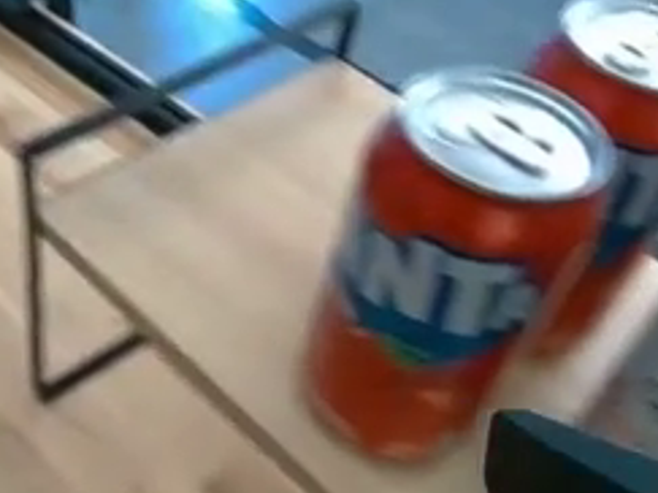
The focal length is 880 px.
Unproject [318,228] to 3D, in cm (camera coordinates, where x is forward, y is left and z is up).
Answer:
(38.9, 0.6, 0.7)

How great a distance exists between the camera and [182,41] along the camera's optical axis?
2.269 metres

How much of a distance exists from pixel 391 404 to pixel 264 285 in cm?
9.4

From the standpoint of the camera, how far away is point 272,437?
0.309m

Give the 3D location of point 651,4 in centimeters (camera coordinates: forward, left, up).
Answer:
(31.3, -10.1, 7.8)

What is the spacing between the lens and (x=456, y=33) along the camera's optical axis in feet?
8.257

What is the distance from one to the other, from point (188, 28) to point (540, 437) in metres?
2.335

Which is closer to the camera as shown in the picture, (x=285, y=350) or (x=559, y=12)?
(x=285, y=350)

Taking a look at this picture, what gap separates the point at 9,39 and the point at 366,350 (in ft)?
1.772

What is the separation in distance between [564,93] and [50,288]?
1.116 feet

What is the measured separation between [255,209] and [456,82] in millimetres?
149

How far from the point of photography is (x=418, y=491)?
305 millimetres

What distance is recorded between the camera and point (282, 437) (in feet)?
1.017

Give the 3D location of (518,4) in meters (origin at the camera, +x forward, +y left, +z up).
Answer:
(2.693, -0.518, 0.687)

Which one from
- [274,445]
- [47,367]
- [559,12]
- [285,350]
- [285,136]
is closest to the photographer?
[274,445]

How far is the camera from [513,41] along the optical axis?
2.539 metres

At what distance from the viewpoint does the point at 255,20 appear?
2393 millimetres

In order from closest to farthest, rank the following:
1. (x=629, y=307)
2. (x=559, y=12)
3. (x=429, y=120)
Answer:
(x=429, y=120) → (x=629, y=307) → (x=559, y=12)

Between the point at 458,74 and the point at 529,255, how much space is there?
2.31 inches

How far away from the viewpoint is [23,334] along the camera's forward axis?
492 mm

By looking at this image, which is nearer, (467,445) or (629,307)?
(467,445)

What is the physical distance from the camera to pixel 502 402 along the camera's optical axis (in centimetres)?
34.0

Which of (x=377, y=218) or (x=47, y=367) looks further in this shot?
(x=47, y=367)
